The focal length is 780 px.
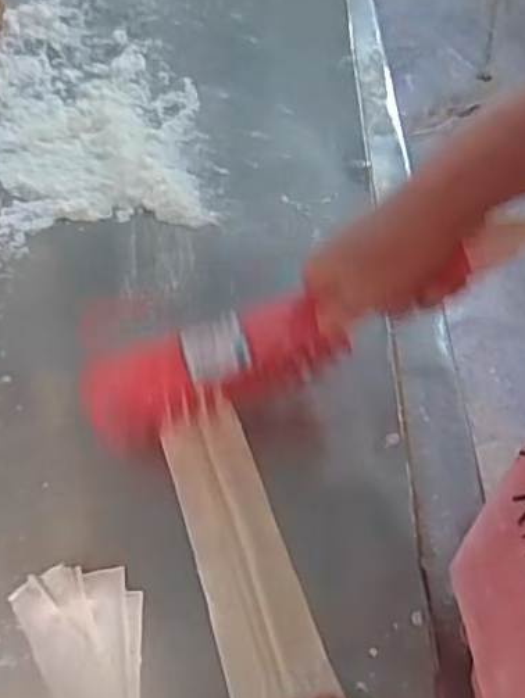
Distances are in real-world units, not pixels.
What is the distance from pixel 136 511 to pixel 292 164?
12.46 inches

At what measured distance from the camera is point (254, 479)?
0.546m

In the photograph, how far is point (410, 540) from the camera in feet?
1.717

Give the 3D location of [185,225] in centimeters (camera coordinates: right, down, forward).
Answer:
(-6.1, -9.9, 65.4)

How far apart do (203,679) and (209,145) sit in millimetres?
431

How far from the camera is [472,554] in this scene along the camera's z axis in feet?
1.202

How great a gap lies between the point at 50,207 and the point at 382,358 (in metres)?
0.303

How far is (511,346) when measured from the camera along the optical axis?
4.851ft

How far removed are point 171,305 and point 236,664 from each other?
0.266 m

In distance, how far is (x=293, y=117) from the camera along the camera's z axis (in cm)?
69.5

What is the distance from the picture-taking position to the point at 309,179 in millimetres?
662

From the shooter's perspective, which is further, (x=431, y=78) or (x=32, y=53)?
(x=431, y=78)

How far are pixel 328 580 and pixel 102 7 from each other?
56.9cm

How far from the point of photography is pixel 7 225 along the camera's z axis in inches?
26.18

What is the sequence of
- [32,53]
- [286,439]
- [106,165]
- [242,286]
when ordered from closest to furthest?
[286,439]
[242,286]
[106,165]
[32,53]

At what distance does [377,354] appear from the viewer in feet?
1.861

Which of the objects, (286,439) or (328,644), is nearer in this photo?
(328,644)

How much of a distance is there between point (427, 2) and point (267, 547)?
177.6 centimetres

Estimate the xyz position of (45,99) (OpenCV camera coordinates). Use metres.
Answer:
(-0.187, -0.216, 0.722)

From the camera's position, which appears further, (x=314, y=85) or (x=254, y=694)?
(x=314, y=85)

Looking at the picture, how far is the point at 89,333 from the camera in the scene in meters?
0.598

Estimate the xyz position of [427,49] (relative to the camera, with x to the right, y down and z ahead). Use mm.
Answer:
(392, -707, 1887)

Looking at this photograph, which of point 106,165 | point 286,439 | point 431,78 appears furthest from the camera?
point 431,78
